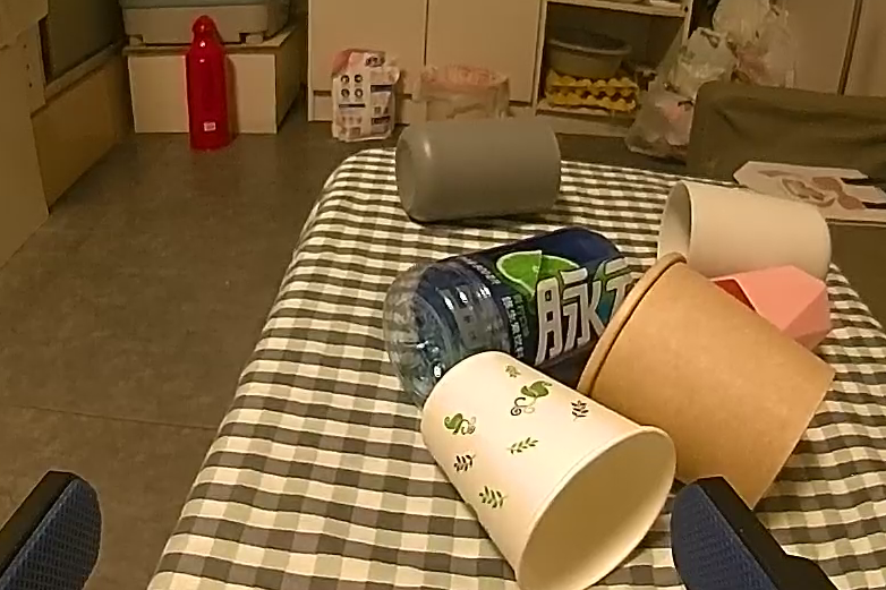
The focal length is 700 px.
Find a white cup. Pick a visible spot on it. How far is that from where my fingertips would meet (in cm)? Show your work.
Where the fingertips would meet: pixel (381, 464), depth ≈ 13.1 cm
White cup: pixel (563, 480), depth ≈ 19.9 cm
Forward = object depth − fingertip depth = 19.9 − 13.1 = 6.8 cm
Right of the fingertips ≈ 5.5 cm
Down from the fingertips ≈ 2.5 cm
Straight-line distance = √(forward² + right² + down²) = √(6.8² + 5.5² + 2.5²) = 9.1 cm
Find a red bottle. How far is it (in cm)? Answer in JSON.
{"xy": [211, 128], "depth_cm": 192.8}
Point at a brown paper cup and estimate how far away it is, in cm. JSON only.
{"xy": [689, 364], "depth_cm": 23.4}
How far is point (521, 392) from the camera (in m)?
0.237
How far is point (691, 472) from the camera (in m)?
0.233
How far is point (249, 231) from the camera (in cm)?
153.4
